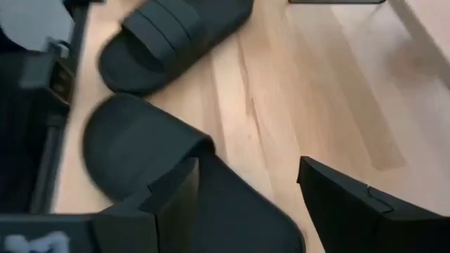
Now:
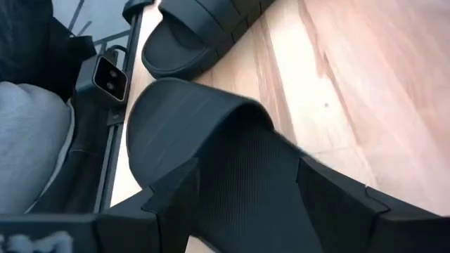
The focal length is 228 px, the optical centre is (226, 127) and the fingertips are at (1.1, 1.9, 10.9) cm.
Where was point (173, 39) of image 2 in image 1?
[130, 56]
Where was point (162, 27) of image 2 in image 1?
[119, 40]
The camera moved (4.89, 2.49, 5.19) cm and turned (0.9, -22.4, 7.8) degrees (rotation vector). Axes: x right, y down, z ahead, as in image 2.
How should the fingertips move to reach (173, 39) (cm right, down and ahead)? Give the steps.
Same point in image 1: (130, 56)
Lens distortion: small
Corrected for the turn = (130, 56) rotated by (-0.9, 22.4, -7.8) degrees = (217, 72)
Parallax in x = 217 - 173 = 44 px
Pixels from centre = 217 - 226 = -9 px
Depth = (focal length * move right - pixels from centre * move ahead) / parallax = (228 * 4.89 - (-9) * 5.19) / 44 = (1114.92 - (-46.71)) / 44 = 1161.63 / 44 = 26.4 cm
Right of the camera = (x - centre x) * depth / focal length = (173 - 226) * 26.4 / 228 = -6.1 cm
Down from the camera = (y - centre y) * depth / focal length = (39 - 127) * 26.4 / 228 = -10.2 cm
From the fingertips = (right, down, depth) - fingertips = (-6.1, -10.2, 26.4) - (1.1, 1.9, 10.9) = (-7.2, -12.1, 15.5) cm
Would the fingertips close on that exact spot? no
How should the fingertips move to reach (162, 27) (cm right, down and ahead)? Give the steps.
Same point in image 1: (119, 40)
Lens distortion: small
Corrected for the turn = (119, 40) rotated by (-0.9, 22.4, -7.8) degrees = (206, 61)
Parallax in x = 206 - 162 = 44 px
Pixels from centre = 206 - 226 = -20 px
Depth = (focal length * move right - pixels from centre * move ahead) / parallax = (228 * 4.89 - (-20) * 5.19) / 44 = (1114.92 - (-103.8)) / 44 = 1218.72 / 44 = 27.7 cm
Right of the camera = (x - centre x) * depth / focal length = (162 - 226) * 27.7 / 228 = -7.8 cm
Down from the camera = (y - centre y) * depth / focal length = (27 - 127) * 27.7 / 228 = -12.1 cm
From the fingertips = (right, down, depth) - fingertips = (-7.8, -12.1, 27.7) - (1.1, 1.9, 10.9) = (-8.9, -14.0, 16.8) cm
Would the fingertips close on that exact spot? no
